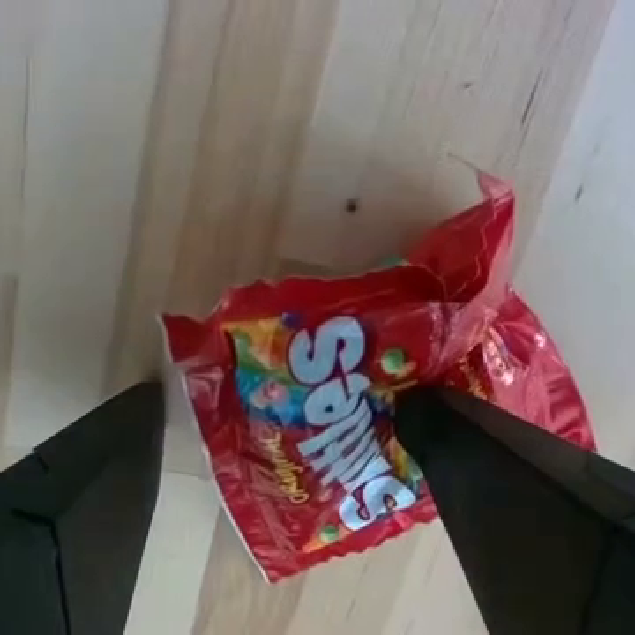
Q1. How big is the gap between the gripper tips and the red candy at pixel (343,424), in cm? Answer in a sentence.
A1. From the end effector fingertips to the red candy at pixel (343,424) it is 1.7 cm.

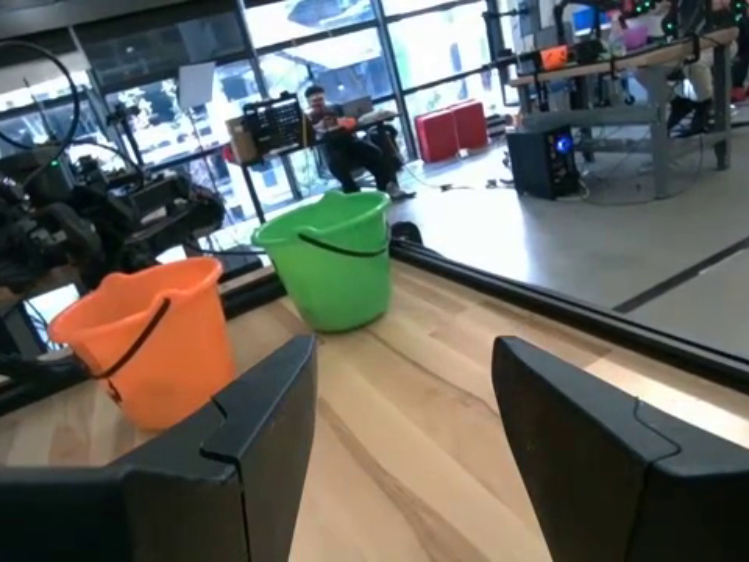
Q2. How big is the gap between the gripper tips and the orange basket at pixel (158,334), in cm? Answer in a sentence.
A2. From the end effector fingertips to the orange basket at pixel (158,334) it is 39.4 cm.

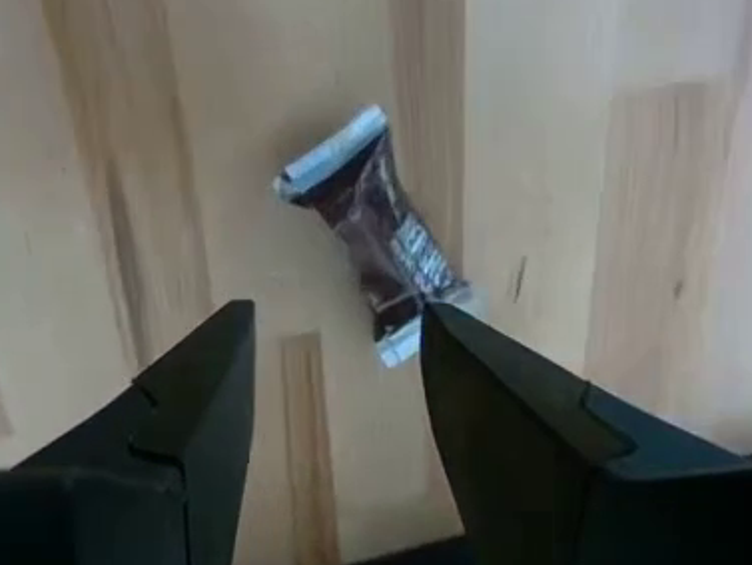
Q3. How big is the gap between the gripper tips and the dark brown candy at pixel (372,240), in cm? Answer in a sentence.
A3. From the end effector fingertips to the dark brown candy at pixel (372,240) it is 5.5 cm.

